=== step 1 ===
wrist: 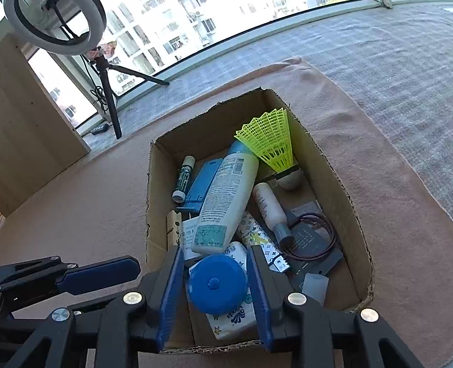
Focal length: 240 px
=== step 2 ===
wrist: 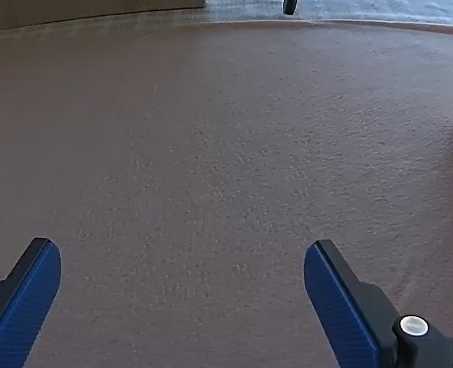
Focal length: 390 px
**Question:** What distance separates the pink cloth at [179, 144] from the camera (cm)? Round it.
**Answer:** 35 cm

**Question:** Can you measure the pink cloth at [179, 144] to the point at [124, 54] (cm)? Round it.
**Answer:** 17 cm

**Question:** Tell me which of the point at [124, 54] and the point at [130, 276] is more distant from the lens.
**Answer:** the point at [124, 54]

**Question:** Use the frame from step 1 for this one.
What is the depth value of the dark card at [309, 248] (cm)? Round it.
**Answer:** 20 cm

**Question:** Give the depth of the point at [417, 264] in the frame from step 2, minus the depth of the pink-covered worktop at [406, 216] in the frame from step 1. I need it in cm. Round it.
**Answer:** 8 cm

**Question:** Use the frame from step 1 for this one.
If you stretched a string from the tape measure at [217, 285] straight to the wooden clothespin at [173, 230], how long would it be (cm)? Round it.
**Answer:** 9 cm

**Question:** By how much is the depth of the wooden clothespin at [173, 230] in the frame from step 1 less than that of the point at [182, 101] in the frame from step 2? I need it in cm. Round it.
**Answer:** 14 cm

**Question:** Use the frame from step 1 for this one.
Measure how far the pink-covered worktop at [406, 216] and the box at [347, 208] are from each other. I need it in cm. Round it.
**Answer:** 9 cm

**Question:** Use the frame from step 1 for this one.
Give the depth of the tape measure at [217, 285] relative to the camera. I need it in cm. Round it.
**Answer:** 18 cm

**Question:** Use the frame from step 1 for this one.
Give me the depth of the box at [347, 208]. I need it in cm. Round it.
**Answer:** 16 cm

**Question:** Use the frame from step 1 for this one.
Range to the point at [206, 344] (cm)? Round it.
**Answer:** 19 cm

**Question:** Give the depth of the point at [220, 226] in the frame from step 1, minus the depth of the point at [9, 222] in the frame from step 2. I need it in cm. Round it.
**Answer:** -9 cm

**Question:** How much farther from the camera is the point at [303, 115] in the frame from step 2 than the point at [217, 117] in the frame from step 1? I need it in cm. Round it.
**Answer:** 5 cm

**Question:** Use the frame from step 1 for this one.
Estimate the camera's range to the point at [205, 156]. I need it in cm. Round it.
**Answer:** 34 cm

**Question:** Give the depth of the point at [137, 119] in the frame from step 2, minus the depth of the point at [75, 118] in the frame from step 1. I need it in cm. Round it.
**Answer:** -28 cm

